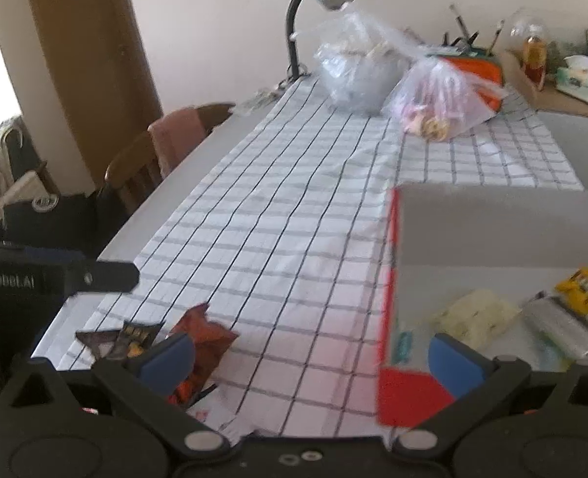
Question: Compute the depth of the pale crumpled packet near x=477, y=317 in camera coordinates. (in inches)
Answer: 11.6 in

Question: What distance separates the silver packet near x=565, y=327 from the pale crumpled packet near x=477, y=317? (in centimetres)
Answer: 9.0 cm

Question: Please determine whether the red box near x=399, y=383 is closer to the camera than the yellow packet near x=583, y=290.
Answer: yes

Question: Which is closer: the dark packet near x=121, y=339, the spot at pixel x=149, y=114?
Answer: the dark packet near x=121, y=339

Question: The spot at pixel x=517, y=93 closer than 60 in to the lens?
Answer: yes

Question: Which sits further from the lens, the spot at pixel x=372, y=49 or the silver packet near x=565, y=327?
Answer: the spot at pixel x=372, y=49

